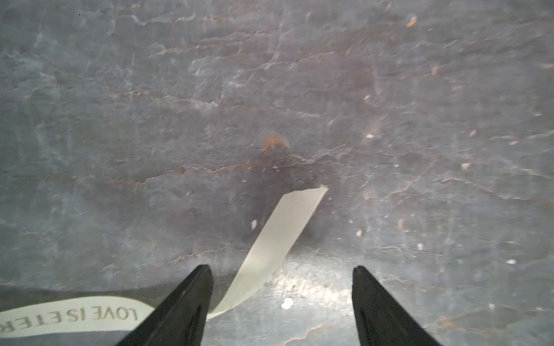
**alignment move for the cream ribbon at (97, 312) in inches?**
Left: 5.2in; down: 2.5in.

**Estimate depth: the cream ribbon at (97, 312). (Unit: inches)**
5.5in.

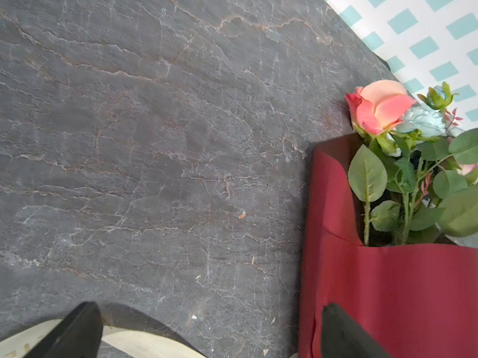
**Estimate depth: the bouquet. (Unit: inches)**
13.6in.

